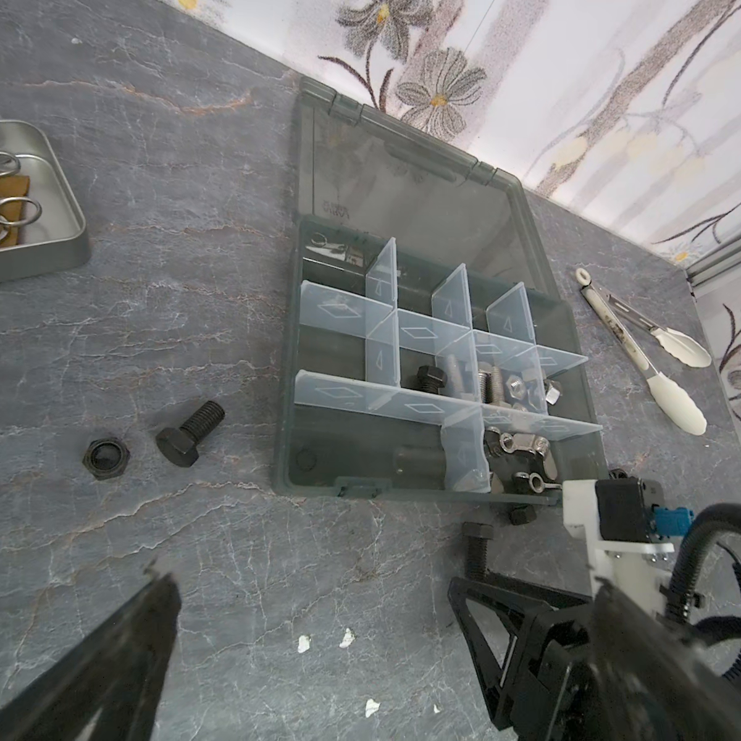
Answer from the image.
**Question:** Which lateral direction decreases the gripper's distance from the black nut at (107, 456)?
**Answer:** Left.

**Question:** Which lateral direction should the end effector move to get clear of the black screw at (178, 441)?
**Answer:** Right.

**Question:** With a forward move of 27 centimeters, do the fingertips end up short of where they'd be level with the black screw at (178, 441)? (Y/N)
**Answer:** N.

